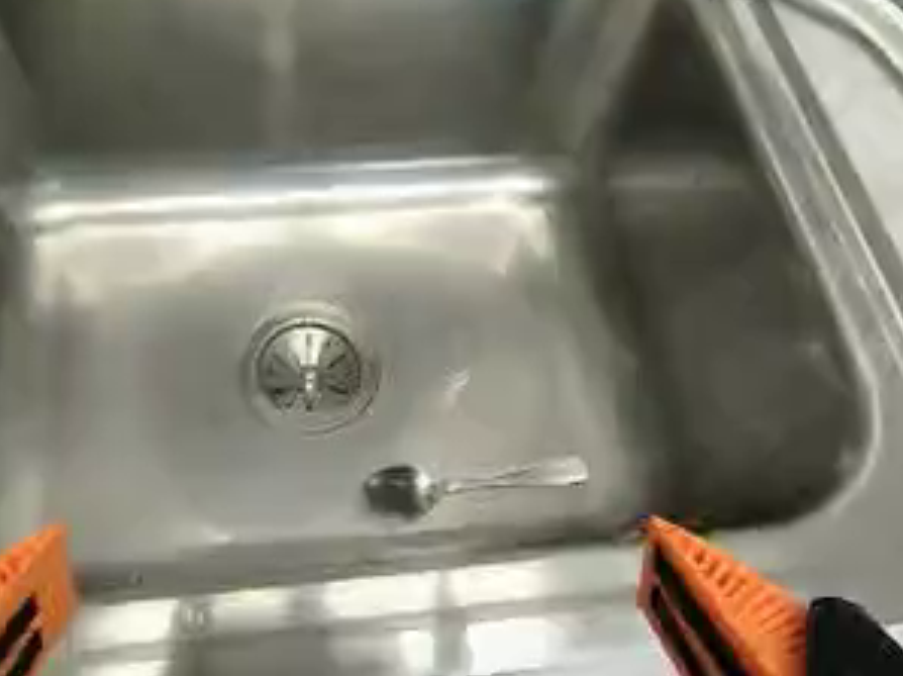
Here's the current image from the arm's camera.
Question: Looking through the camera, how would the spoon at pixel column 404, row 492 have to move, left/right, up/down and forward/back, to end up at the drain at pixel column 310, row 374? Measure in centimeters.
Answer: left 7.2 centimeters, then up 8.7 centimeters, then forward 4.7 centimeters

Question: Would a 20 centimeters gap between the fingers be wide enough for the drain? Write 1 for yes and 0 for no.
Answer: 1

